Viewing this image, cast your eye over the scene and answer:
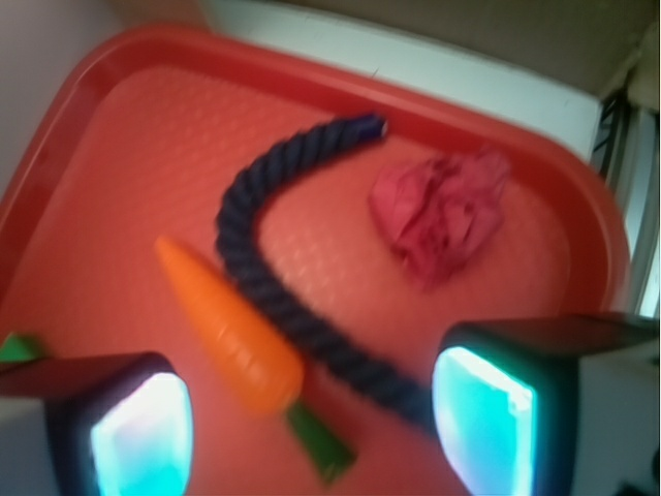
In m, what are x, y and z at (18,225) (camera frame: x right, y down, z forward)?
(-0.169, -0.016, 0.181)

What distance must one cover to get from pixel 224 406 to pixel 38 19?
0.219 metres

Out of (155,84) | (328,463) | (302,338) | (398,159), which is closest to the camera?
(328,463)

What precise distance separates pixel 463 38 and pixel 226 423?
8.79 inches

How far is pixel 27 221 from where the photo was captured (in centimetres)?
18.5

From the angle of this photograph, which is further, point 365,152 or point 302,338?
point 365,152

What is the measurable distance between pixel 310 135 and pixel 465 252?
0.085 m

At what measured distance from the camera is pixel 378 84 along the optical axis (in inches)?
6.08

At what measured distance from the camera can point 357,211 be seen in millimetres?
160

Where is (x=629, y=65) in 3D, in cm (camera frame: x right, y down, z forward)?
(14.3, -8.5, 13.4)

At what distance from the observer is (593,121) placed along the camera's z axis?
0.160 meters

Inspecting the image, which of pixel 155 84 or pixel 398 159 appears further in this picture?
pixel 155 84

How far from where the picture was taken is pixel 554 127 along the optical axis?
163 mm

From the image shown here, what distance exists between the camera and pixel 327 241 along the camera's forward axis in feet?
0.523

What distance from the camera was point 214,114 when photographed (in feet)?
0.601

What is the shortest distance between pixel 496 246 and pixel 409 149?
60 mm

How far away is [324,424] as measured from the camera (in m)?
0.126

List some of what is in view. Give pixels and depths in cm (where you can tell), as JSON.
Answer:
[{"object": "red paper", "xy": [439, 212], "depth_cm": 11.9}, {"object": "rope", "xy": [271, 297]}]
